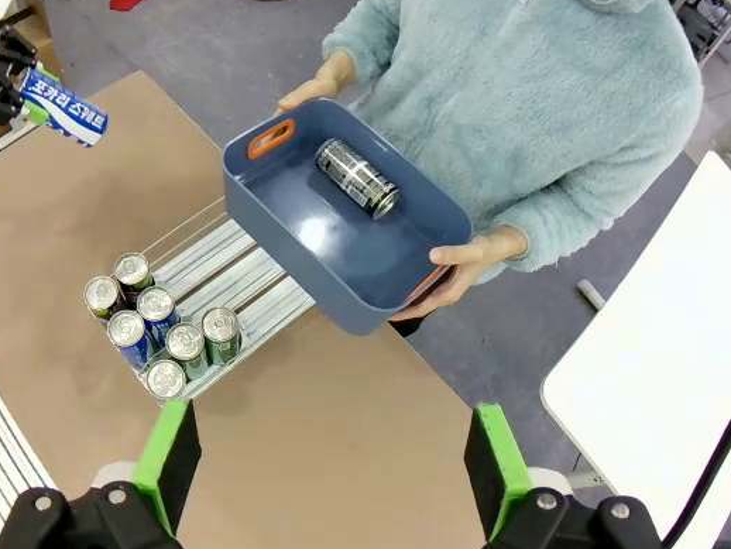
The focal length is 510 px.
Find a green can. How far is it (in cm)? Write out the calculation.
Pixel: (185, 342)
Edges: (173, 360), (204, 339)
Size in the image = sqrt((204 - 173)**2 + (360 - 339)**2) = 37 px
True size ~ 4.9 cm
Depth = focal length * true size / size in the image = 510 * 4.9 / 37 = 67.5 cm
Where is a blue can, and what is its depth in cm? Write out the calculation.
Pixel: (157, 309)
Edges: (145, 323), (175, 307)
Size in the image = sqrt((175 - 145)**2 + (323 - 307)**2) = 34 px
True size ~ 4.7 cm
Depth = focal length * true size / size in the image = 510 * 4.7 / 34 = 70.5 cm
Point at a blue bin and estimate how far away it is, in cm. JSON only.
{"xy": [363, 267], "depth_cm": 64.8}
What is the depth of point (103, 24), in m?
2.261
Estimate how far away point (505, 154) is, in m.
0.651
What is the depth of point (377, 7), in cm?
75.0
